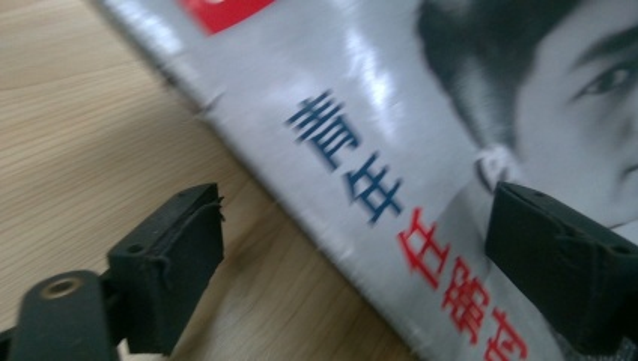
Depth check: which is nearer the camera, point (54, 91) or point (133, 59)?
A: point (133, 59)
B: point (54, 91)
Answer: B
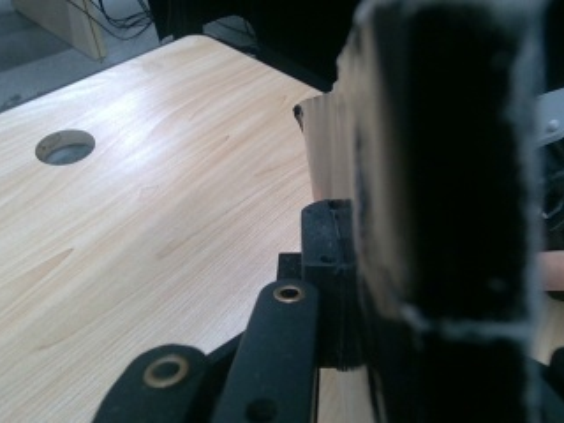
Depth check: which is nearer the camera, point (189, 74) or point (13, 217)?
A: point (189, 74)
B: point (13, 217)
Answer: B
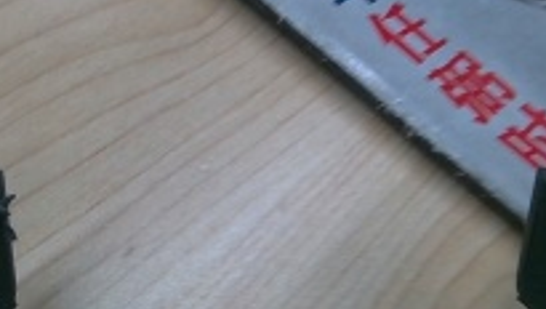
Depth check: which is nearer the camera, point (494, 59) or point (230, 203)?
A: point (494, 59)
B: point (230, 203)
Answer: B
